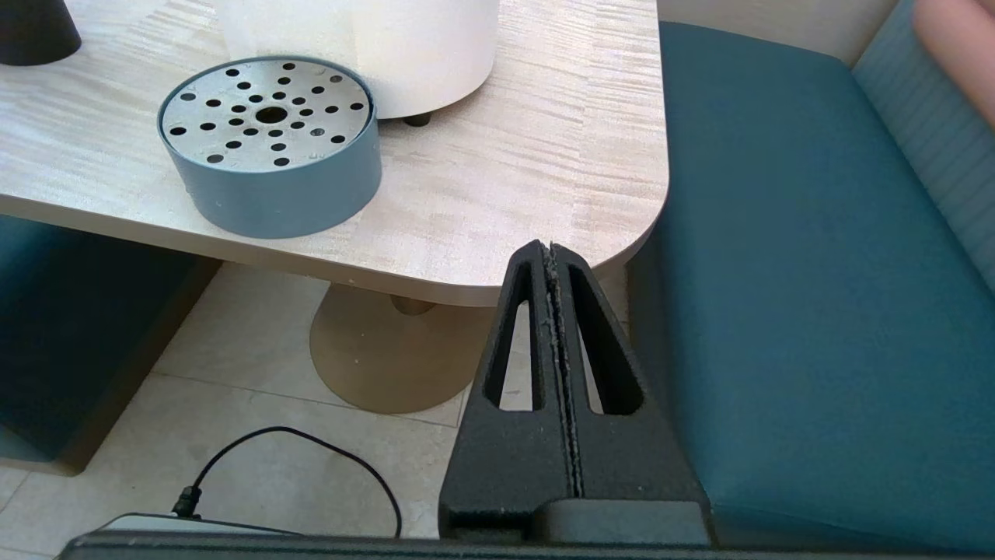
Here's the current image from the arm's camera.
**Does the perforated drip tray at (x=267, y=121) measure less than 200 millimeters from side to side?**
Yes

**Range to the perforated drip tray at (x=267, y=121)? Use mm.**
303

